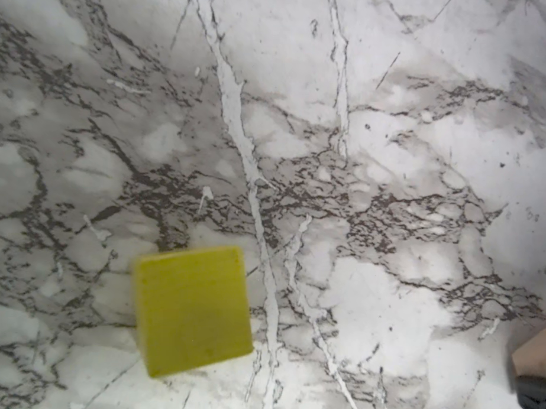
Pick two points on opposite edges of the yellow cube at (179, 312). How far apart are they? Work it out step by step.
Physical span: about 3.1 cm
Edges: (137, 317), (248, 305)
Apparent span = sqrt((248 - 137)^2 + (317 - 305)^2) = 112 px
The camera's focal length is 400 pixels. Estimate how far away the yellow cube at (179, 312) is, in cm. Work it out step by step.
Depth = focal length * physical span / apparent span = 400 * 3.1 / 112 = 11.1 cm
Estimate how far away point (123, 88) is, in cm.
13.4
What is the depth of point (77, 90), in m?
0.13
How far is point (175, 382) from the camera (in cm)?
13.5
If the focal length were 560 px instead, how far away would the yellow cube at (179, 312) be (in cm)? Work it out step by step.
Depth = focal length * physical span / apparent span = 560 * 3.1 / 112 = 15.5 cm
